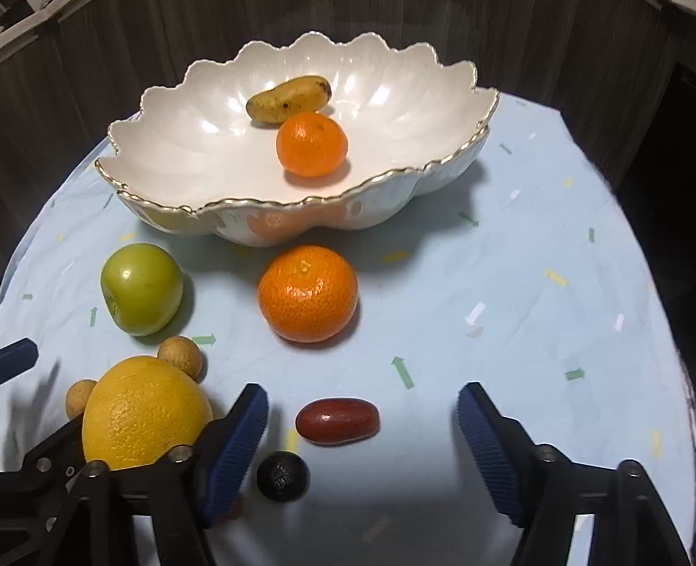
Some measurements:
Input: For this photo, is the spot at (192, 43) or the spot at (400, 354) closer to the camera? Return JSON.
Output: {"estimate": "spot at (400, 354)"}
Input: In this picture, how far from the camera is the spot at (310, 469)? Measure in cm. Roughly is fine. Return JSON.
Output: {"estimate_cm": 12}
Input: What is the depth value of the spot at (583, 252)? Measure in cm. Roughly is fine. Return JSON.
Output: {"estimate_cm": 17}
